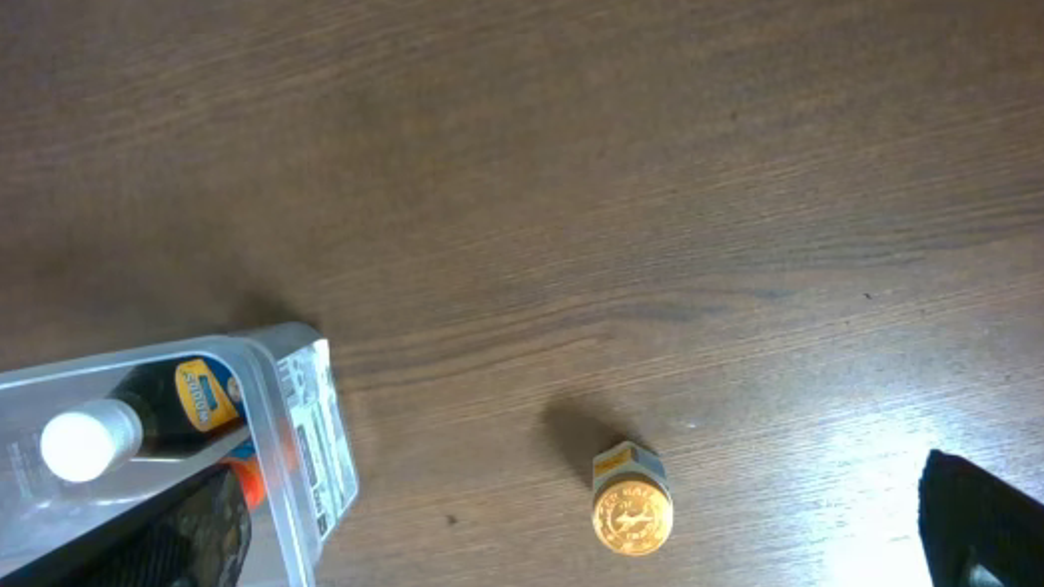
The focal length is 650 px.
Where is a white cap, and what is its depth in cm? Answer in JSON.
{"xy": [90, 442], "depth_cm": 25.7}
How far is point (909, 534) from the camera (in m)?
0.088
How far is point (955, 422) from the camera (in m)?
0.352
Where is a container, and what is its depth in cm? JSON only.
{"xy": [6, 512], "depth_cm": 39.0}
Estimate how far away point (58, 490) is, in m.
0.387
